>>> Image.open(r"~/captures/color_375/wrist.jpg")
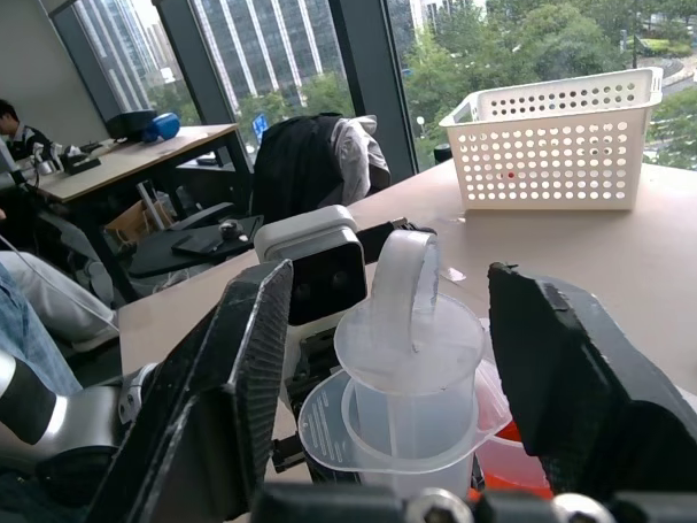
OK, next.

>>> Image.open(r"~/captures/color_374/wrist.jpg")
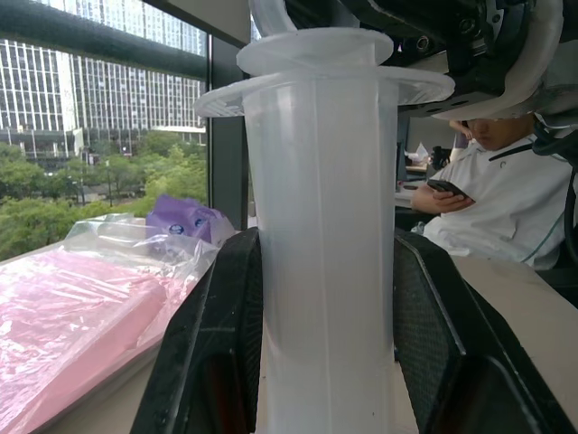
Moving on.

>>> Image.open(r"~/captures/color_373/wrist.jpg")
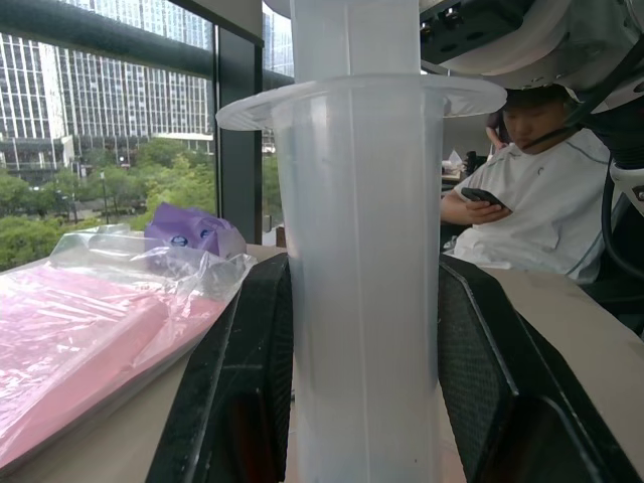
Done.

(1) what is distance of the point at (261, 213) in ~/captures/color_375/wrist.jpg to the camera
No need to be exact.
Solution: 1331 millimeters or so.
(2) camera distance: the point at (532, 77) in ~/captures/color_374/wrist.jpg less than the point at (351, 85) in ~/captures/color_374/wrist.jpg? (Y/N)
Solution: N
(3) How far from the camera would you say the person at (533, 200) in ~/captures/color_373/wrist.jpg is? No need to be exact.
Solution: The camera is 943 millimeters from the person at (533, 200) in ~/captures/color_373/wrist.jpg.
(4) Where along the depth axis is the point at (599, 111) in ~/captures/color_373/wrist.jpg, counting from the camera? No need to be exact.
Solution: That's 233 millimeters.
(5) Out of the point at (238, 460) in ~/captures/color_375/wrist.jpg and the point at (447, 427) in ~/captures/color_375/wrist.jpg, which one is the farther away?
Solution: The point at (447, 427) in ~/captures/color_375/wrist.jpg is deeper.
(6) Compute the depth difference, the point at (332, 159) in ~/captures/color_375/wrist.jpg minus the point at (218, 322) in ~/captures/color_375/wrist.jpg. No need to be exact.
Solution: About 1125 millimeters further away.
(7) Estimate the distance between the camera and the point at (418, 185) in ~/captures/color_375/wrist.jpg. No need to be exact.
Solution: 794 millimeters.
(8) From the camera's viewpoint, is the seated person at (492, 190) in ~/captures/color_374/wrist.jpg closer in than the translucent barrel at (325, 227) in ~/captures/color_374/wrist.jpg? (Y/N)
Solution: N
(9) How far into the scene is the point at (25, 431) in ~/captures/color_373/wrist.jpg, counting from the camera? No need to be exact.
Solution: Roughly 207 millimeters from the viewpoint.
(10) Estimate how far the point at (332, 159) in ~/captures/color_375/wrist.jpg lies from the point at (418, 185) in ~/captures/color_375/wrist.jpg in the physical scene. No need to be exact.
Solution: About 456 millimeters.
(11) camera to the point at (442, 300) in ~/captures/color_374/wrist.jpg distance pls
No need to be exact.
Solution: The point at (442, 300) in ~/captures/color_374/wrist.jpg sits about 63 millimeters away.
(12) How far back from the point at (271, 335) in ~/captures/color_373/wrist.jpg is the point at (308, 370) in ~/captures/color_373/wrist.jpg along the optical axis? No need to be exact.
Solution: 24 millimeters.
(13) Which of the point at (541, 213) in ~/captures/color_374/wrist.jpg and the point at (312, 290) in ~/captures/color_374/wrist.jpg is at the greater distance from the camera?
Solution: Looks like the point at (541, 213) in ~/captures/color_374/wrist.jpg.
